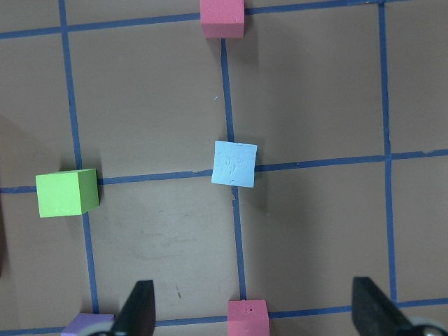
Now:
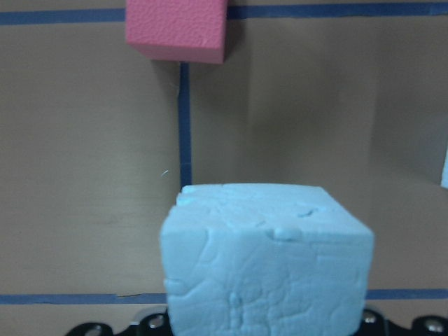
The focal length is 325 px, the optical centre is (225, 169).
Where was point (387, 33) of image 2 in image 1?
[326, 16]
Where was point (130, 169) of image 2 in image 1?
[196, 98]
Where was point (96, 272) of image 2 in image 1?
[178, 159]
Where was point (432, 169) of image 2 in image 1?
[360, 86]
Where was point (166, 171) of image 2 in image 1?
[216, 97]
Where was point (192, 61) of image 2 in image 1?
[227, 37]
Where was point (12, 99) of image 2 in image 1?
[132, 64]
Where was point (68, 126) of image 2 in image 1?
[162, 76]
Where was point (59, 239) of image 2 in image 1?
[157, 140]
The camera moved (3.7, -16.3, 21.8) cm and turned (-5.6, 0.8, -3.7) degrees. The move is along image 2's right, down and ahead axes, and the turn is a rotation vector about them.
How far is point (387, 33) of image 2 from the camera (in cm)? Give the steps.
Match in image 1: (326, 16)
Lens distortion: small
With the camera's turn undone = (326, 16) rotated by (5.6, -0.8, 3.7) degrees = (337, -17)
Disparity in x = 337 − 387 = -50 px
Pixels from centre = 337 − 225 = 112 px
Depth = (focal length × move right − pixels from centre × move ahead) / disparity = (325 × 3.7 − 112 × 21.8) / (-50) = (1202.5 − 2441.6) / (-50) = -1239.1 / (-50) = 24.8 cm
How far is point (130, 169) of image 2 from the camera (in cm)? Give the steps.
Match in image 1: (196, 98)
Lens distortion: small
With the camera's turn undone = (196, 98) rotated by (5.6, -0.8, 3.7) degrees = (196, 62)
Disparity in y = 62 − 169 = -107 px
Pixels from centre = 62 − 169 = -107 px
Depth = (focal length × move down − pixels from centre × move ahead) / disparity = (325 × (-16.3) − (-107) × 21.8) / (-107) = (-5297.5 − (-2332.6)) / (-107) = -2964.9 / (-107) = 27.7 cm
